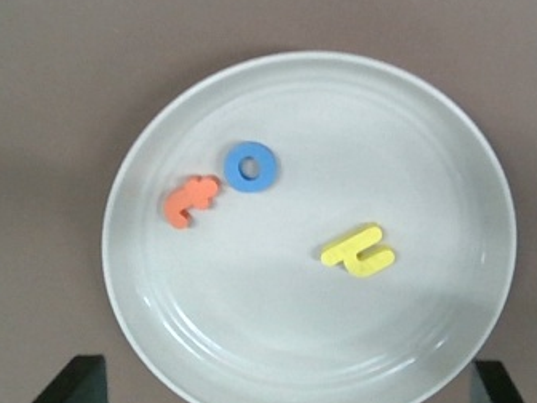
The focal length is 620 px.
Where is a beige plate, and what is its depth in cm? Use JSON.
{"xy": [299, 338], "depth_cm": 33.0}
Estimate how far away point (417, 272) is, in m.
0.322
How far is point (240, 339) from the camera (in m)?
0.328
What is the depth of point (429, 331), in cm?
32.6
